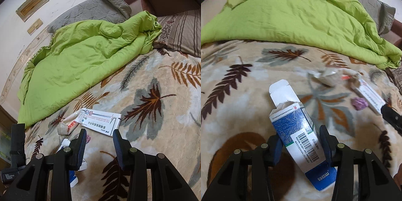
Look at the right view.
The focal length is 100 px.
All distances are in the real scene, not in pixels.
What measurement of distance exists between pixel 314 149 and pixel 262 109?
102 millimetres

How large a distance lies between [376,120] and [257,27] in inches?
18.99

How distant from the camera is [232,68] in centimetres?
17.6

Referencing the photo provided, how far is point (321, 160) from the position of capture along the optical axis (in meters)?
0.085

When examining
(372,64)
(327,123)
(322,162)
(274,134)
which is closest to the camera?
(322,162)

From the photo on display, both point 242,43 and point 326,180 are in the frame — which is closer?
point 326,180

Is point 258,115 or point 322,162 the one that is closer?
point 322,162

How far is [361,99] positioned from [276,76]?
18.8cm

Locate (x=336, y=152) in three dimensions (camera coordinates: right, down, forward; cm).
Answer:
(3.0, 4.5, 7.0)

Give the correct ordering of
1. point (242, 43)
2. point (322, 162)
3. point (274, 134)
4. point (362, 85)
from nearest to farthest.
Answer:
point (322, 162) → point (274, 134) → point (362, 85) → point (242, 43)

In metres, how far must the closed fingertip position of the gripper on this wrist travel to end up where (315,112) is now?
0.042

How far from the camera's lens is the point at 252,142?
109 mm

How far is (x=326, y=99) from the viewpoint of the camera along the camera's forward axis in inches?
7.18

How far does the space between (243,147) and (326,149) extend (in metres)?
0.107

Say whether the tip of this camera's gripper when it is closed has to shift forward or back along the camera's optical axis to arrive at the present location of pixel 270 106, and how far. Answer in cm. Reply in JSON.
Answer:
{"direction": "forward", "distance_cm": 2.1}

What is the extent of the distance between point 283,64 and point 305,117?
0.553 feet

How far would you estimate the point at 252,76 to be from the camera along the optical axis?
0.180 m

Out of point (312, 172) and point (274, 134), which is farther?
point (274, 134)

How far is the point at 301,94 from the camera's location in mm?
177

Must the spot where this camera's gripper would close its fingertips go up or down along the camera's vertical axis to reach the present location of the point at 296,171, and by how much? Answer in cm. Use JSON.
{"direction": "down", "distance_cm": 5.5}

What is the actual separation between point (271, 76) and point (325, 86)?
0.381 ft

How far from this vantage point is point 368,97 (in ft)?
0.641

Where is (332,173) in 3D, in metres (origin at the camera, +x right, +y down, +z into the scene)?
(0.034, 0.082, 0.079)

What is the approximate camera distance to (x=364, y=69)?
1.041 ft

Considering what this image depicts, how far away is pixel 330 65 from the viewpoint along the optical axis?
10.47 inches

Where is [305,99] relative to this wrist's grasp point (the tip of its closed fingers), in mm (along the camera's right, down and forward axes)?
(6, -40, 43)

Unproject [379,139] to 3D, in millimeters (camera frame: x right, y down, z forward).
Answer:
(179, 88, 148)
